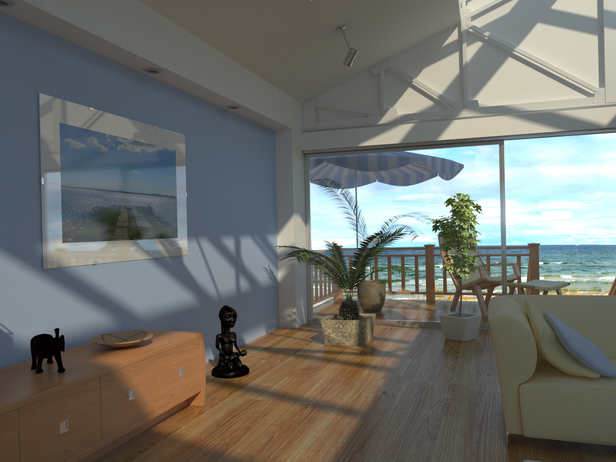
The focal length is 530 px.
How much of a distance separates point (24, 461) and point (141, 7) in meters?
2.64

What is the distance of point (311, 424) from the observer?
9.79ft

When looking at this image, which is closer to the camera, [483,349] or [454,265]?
[483,349]

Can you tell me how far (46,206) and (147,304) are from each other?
3.55 ft

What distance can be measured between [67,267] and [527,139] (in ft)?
35.2

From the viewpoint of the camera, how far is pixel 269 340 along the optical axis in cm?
525

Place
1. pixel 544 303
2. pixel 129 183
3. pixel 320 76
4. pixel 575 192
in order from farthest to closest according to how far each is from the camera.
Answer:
pixel 575 192 → pixel 320 76 → pixel 129 183 → pixel 544 303

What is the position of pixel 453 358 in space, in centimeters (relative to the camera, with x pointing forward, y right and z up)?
(438, 119, -105)

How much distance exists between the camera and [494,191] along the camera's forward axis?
220 inches

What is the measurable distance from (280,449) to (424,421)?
86 centimetres

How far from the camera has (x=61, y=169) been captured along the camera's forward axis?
2.97m

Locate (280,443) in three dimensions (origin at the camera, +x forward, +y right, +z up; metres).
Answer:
(2.73, -0.14, -1.09)

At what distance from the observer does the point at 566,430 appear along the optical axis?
249cm

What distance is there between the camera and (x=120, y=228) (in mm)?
3431

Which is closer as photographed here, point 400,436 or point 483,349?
point 400,436

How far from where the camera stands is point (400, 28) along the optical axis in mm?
5235

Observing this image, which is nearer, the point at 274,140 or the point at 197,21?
the point at 197,21

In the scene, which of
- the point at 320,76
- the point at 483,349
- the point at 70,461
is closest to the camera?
the point at 70,461

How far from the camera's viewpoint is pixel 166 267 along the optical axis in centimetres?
392

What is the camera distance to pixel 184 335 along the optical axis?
10.7ft

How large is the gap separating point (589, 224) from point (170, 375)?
10555mm

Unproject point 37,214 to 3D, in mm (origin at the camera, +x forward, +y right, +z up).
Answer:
(2818, -1428, 87)

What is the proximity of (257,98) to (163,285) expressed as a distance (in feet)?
6.86
